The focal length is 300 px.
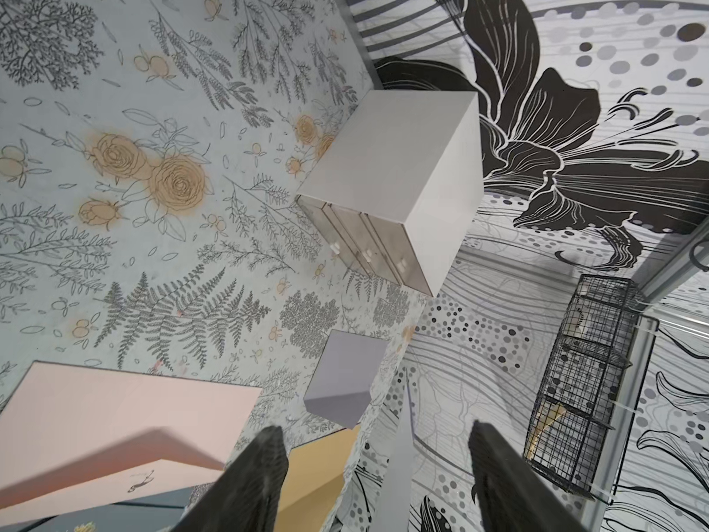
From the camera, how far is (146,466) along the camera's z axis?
29.0cm

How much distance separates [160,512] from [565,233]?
2.336 ft

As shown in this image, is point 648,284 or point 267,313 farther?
point 648,284

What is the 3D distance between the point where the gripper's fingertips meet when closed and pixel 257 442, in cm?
3.5

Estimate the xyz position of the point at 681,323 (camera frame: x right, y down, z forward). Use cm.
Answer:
(66.1, 10.8, 56.2)

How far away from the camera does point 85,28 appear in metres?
0.19

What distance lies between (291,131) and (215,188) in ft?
0.33

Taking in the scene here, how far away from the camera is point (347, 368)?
21.72 inches

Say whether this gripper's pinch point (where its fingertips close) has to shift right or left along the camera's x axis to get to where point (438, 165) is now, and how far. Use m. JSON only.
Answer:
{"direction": "right", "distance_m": 0.075}

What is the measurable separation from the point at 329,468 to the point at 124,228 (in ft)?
1.84

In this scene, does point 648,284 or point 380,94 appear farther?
point 648,284

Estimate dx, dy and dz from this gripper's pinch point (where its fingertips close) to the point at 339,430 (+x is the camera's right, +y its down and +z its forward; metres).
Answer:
(-0.034, 0.258, 0.507)

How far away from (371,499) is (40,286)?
797mm

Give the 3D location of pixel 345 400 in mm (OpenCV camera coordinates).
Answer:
(-15, 243, 579)

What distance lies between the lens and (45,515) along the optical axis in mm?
247

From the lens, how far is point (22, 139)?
18.7 cm

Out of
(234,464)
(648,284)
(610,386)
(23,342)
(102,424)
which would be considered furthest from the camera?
(610,386)

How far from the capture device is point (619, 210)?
1.405 ft

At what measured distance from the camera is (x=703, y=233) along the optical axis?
13.62 inches

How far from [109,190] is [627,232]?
663mm

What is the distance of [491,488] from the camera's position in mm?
66

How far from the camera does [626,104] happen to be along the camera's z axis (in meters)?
0.30

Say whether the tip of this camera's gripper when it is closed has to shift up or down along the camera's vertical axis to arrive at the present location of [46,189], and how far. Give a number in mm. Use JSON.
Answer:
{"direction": "up", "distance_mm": 96}

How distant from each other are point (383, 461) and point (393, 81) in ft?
2.59

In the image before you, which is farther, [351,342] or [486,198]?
[486,198]

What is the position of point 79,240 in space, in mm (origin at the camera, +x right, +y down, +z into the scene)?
(-189, -16, 218)

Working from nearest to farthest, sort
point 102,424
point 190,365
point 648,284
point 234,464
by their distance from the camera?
point 234,464 → point 102,424 → point 190,365 → point 648,284
